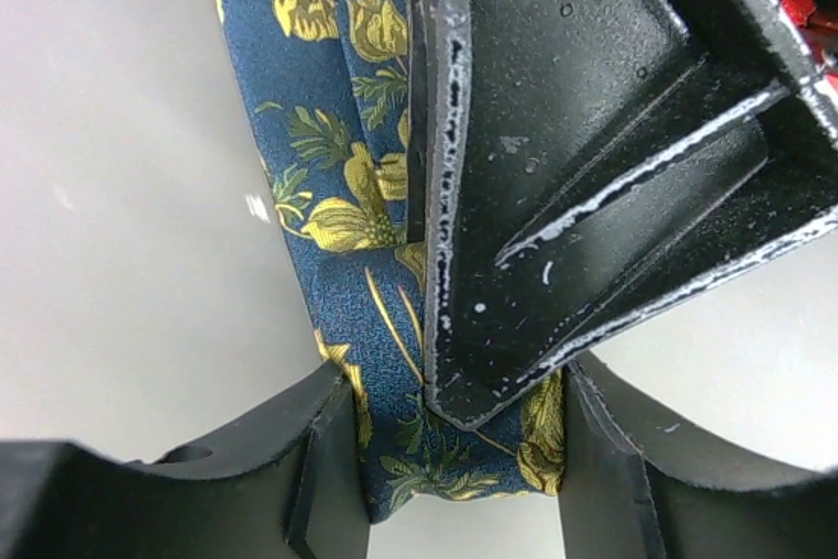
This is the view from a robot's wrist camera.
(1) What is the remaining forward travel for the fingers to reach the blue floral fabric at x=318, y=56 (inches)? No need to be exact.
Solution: 3 in.
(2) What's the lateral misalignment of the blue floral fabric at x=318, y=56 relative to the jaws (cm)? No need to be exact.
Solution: 4 cm to the left.
